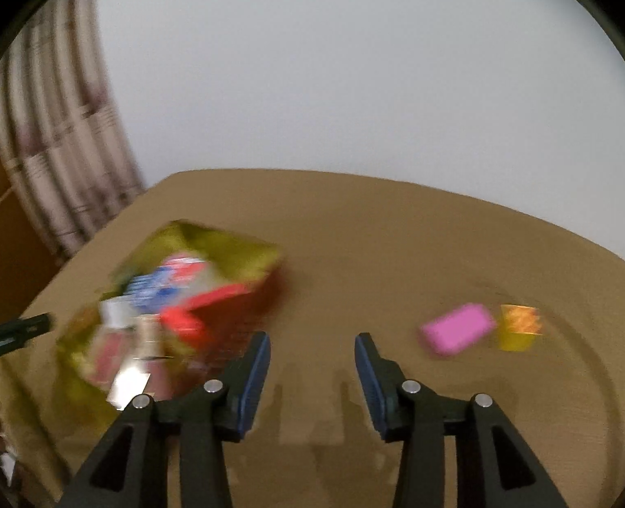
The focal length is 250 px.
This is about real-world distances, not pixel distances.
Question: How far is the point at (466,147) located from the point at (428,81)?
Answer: 12.7 centimetres

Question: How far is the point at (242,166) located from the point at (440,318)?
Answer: 54.0 centimetres

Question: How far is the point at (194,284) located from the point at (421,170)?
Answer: 40.2 centimetres

